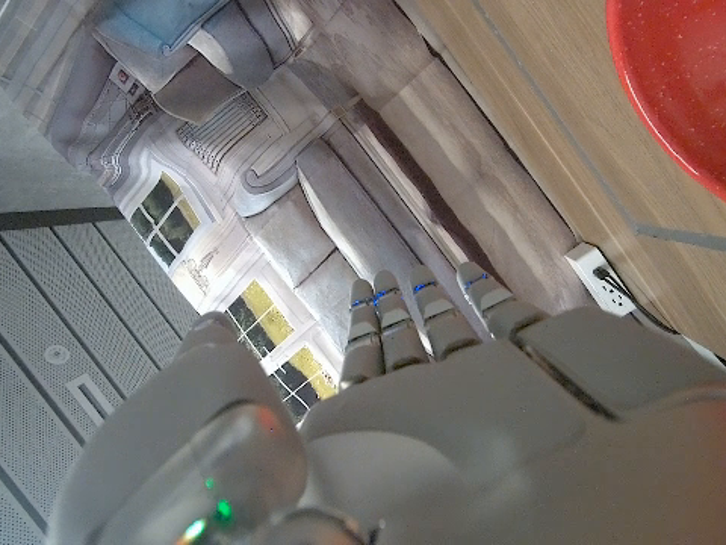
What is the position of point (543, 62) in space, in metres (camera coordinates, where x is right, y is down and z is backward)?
(0.213, -0.227, -0.419)

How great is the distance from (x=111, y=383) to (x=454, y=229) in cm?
139.8

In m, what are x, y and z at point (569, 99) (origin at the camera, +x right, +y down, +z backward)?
(0.243, -0.187, -0.419)

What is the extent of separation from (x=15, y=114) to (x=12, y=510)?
3.689 ft

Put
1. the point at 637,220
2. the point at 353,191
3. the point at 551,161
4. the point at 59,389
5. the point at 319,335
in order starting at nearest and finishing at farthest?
1. the point at 637,220
2. the point at 551,161
3. the point at 353,191
4. the point at 319,335
5. the point at 59,389

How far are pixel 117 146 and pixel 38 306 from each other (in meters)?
0.834

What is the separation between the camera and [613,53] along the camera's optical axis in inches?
8.22

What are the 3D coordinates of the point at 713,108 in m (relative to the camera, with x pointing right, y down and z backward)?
(0.194, -0.083, -0.201)

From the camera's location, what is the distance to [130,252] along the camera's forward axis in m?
1.702

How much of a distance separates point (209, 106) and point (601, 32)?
30.22 inches

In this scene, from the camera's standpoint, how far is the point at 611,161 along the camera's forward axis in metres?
0.422

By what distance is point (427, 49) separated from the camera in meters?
0.737

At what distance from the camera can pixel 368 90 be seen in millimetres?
745

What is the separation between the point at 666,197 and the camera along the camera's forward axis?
14.49 inches

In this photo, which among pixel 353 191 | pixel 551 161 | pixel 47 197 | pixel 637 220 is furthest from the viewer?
pixel 47 197

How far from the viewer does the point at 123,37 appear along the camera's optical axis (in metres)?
0.791

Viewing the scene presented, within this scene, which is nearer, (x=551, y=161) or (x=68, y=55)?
(x=551, y=161)

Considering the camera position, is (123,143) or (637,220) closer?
(637,220)

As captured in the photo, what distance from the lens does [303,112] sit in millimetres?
749

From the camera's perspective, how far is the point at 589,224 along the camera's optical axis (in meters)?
0.638

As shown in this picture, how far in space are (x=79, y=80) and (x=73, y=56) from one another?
0.057 metres

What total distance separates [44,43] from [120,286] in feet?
3.248

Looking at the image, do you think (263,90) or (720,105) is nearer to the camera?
(720,105)
